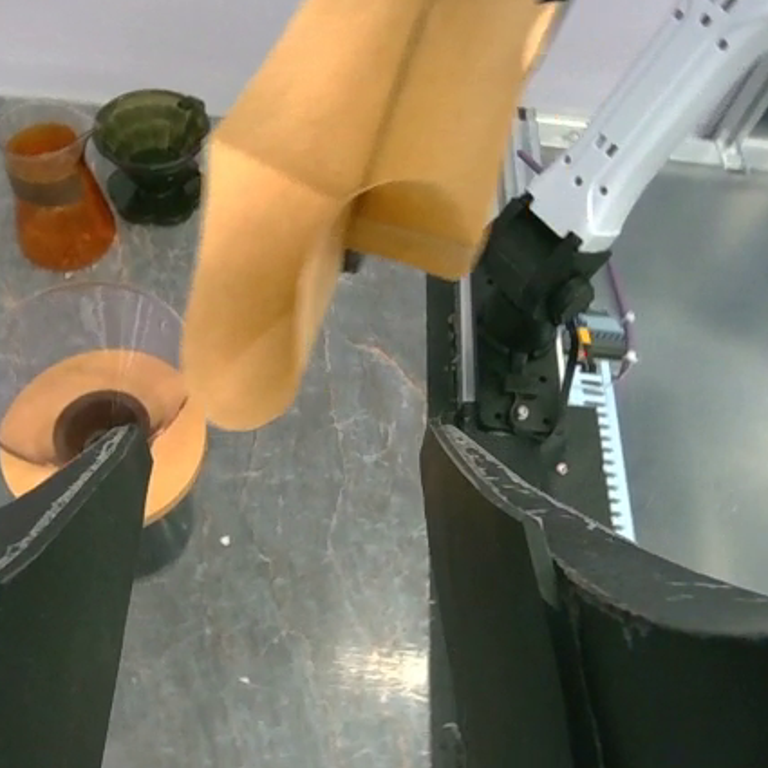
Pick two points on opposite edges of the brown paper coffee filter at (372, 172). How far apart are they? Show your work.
Physical size ≈ 5.8 cm
Endpoints: (221, 124), (488, 209)
Size in pixels = √((488 - 221)² + (209 - 124)²) = 280 px
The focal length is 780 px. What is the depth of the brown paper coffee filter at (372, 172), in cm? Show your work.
Depth = focal length · physical size / size in pixels = 780 · 5.8 / 280 = 16.2 cm
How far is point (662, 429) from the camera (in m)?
0.643
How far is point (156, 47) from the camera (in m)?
0.835
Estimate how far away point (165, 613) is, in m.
0.544
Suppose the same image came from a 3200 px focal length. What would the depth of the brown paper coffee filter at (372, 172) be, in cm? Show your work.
Depth = focal length · physical size / size in pixels = 3200 · 5.8 / 280 = 66.3 cm
